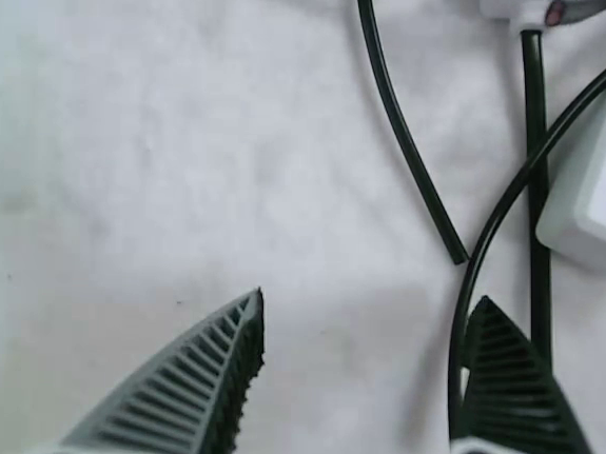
The range from the camera to the spot at column 23, row 140 is 13.7 cm.
Between the spot at column 216, row 126 and the white outlet block located at column 591, row 203, the one that lies farther from the camera is the spot at column 216, row 126.
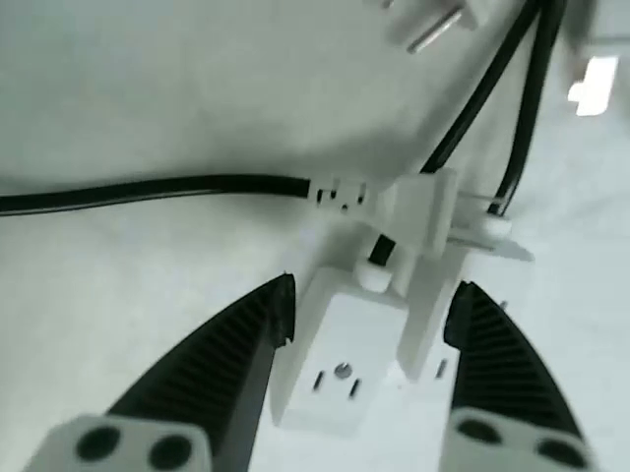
The range from the camera to the white outlet block located at column 341, row 369 is 13.7 cm.
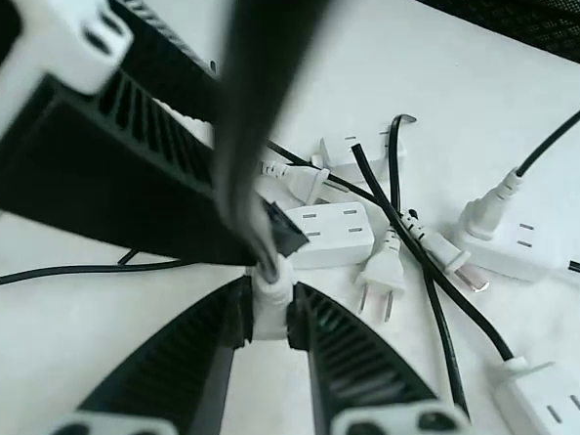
The range from the camera to the spot at column 452, row 182 is 28.4 cm.
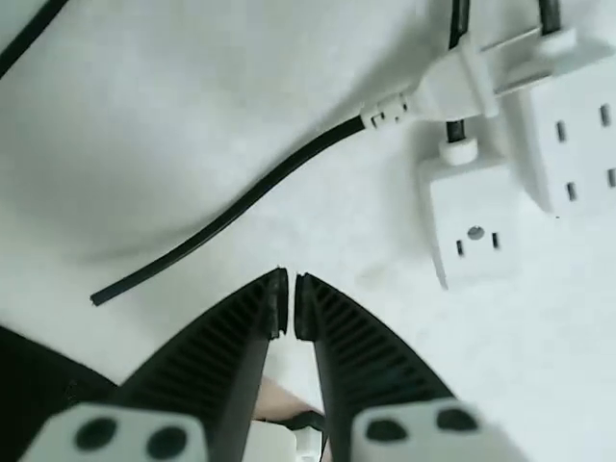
The range from the camera to the spot at column 344, row 381 is 8.9 cm.
